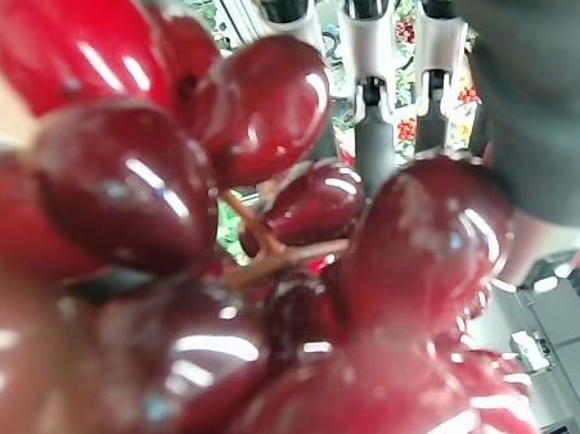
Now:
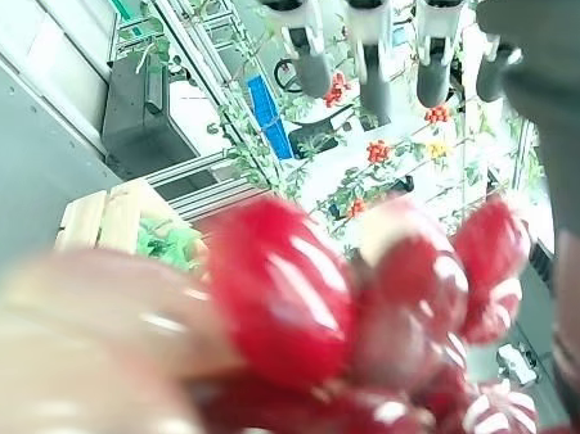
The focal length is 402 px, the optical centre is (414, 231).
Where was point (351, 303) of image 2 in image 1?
moved
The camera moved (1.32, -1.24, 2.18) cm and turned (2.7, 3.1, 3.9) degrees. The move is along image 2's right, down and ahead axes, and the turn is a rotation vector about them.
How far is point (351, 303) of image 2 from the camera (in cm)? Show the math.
Same point in image 1: it moved, so can't triangulate
Depth by eye ≈ 8.5 cm
